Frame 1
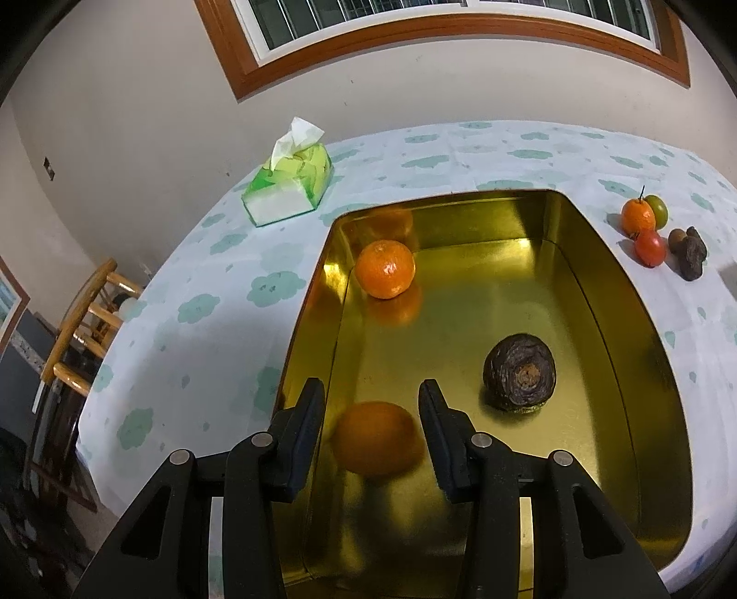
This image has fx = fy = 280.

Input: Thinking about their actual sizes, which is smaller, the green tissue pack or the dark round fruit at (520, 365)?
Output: dark round fruit
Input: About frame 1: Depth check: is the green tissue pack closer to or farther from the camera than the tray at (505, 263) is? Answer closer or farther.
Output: farther
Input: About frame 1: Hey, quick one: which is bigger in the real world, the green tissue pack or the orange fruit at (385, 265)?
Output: green tissue pack
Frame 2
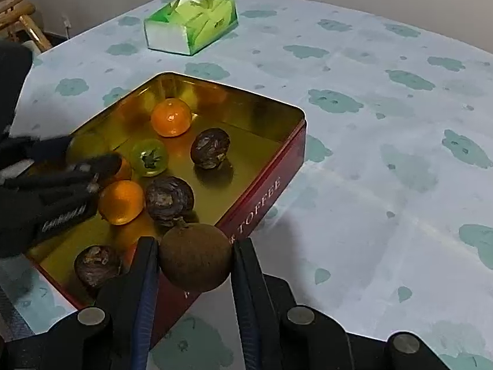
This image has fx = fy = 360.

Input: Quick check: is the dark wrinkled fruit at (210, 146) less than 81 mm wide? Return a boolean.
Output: true
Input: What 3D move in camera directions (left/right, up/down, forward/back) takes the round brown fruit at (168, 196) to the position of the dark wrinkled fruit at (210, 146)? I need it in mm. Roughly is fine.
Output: right by 35, up by 40, forward by 35
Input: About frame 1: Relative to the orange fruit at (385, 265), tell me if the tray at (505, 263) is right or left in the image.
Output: right
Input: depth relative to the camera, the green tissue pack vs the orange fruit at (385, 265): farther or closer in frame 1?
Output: farther
